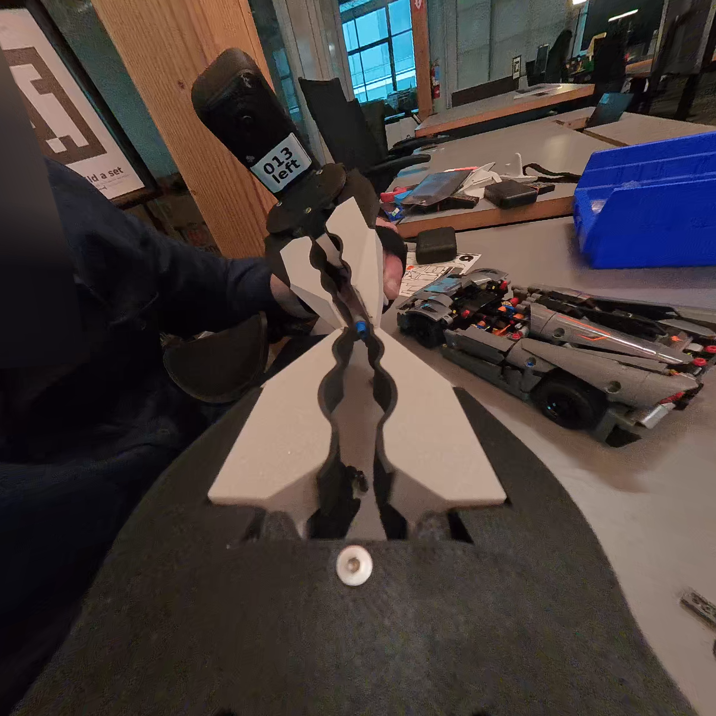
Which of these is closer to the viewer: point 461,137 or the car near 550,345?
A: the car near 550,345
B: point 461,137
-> A
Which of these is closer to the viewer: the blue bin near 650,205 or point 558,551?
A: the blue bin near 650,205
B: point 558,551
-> B
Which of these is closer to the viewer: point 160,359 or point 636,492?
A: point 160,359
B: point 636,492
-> B
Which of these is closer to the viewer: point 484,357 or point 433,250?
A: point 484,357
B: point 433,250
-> A
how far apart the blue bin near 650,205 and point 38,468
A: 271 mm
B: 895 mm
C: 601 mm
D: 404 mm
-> C
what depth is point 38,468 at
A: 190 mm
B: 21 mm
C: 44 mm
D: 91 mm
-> A
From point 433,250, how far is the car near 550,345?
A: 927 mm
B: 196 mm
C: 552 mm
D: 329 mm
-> D
